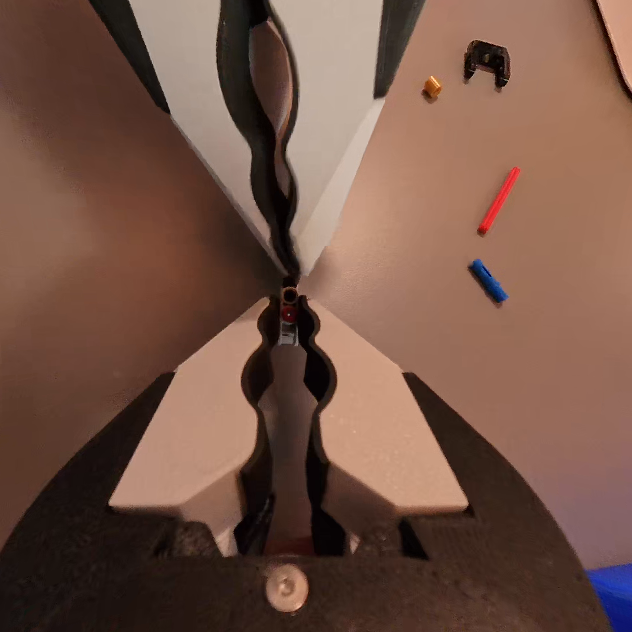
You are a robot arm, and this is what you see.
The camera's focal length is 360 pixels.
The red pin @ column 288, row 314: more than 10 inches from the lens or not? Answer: no
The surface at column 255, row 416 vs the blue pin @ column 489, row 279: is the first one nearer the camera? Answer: yes
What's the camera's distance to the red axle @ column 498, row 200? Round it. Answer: I'd estimate 0.20 meters.
